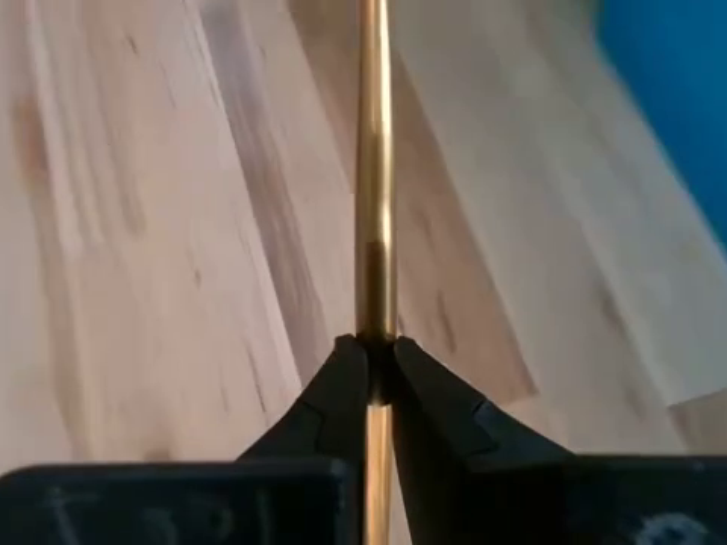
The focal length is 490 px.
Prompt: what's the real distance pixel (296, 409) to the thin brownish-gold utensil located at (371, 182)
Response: 5 centimetres

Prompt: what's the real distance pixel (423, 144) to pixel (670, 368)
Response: 14 centimetres

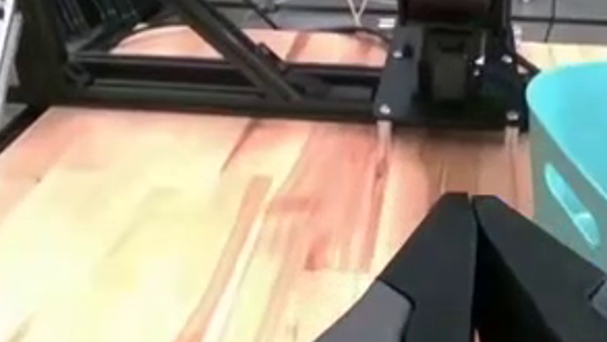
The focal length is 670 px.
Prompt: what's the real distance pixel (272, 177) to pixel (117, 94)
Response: 19 centimetres

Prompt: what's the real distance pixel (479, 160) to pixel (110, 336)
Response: 29 centimetres

